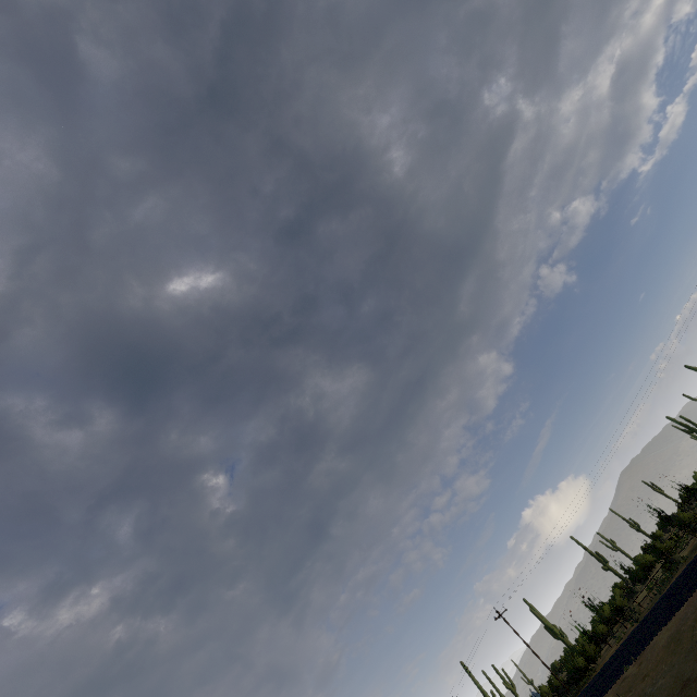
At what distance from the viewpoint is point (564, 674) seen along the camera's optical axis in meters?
54.6

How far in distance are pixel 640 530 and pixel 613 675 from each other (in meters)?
65.5

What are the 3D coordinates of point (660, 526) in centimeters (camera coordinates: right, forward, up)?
(5971, 6669, -3407)

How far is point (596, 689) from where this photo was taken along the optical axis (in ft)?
77.8

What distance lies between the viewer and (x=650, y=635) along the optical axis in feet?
65.1

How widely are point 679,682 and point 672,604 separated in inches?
391

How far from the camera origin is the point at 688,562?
2462cm

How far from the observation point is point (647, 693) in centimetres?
1474

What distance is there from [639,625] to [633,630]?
192 centimetres

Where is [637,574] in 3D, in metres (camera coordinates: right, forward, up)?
(33.03, 39.81, -25.82)

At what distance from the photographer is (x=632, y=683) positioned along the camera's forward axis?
1738 centimetres

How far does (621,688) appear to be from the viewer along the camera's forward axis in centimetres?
1836

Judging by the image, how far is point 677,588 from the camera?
2155 centimetres

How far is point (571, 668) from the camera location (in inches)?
1307

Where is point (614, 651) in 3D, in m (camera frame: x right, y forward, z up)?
(21.35, 27.94, -24.31)
